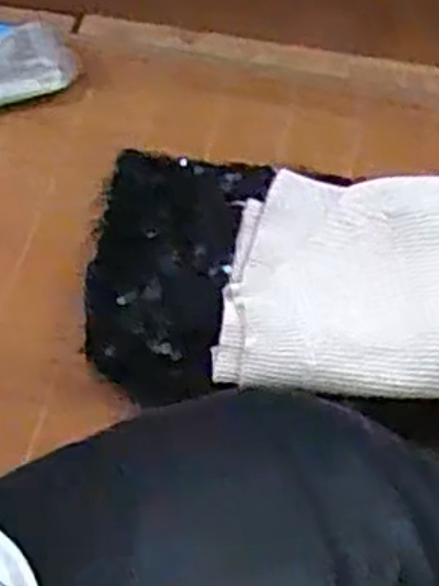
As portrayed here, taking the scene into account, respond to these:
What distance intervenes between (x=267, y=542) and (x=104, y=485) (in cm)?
10.1

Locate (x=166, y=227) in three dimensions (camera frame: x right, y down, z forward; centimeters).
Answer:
(-4.4, -5.5, 77.3)

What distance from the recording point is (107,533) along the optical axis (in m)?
0.531

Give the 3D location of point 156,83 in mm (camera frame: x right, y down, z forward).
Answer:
(-63, -206, 917)

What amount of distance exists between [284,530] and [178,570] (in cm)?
6.4

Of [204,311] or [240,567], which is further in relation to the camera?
[204,311]

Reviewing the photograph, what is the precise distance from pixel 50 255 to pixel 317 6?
34.8 cm

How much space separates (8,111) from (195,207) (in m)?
0.236

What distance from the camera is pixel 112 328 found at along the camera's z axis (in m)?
0.711

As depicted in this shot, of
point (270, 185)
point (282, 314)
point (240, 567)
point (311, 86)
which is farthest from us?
point (311, 86)

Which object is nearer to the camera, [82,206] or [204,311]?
[204,311]

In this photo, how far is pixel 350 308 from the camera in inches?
27.33

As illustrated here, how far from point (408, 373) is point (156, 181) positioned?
280 millimetres

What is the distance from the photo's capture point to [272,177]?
774 millimetres

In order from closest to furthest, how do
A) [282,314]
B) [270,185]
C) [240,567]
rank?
[240,567], [282,314], [270,185]

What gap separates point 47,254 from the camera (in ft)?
2.581

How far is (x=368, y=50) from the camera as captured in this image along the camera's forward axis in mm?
909

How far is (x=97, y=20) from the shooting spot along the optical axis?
929mm

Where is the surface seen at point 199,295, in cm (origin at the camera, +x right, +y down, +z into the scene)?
(-1.5, 0.2, 70.2)

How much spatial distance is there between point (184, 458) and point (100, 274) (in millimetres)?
259

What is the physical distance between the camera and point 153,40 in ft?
3.011

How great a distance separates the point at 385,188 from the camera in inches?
29.22

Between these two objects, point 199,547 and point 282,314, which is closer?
point 199,547
